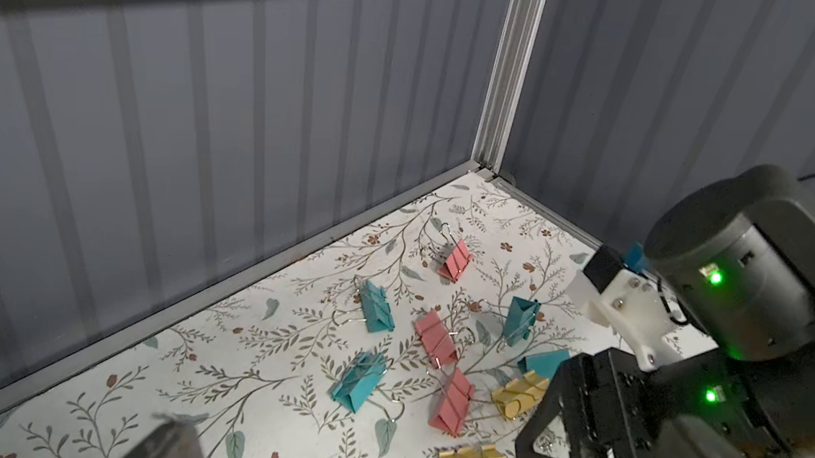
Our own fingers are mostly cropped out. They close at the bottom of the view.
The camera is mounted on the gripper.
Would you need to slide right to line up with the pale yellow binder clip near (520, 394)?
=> yes
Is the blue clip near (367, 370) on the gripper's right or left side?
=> left
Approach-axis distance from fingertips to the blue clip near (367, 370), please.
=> 24.6 cm
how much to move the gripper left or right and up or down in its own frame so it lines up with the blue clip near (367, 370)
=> left by 4.8 cm, then down by 25.5 cm
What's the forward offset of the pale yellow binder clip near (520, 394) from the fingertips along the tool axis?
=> 23.9 cm
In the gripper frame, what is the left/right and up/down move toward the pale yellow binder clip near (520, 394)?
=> right by 8.8 cm, then down by 27.4 cm
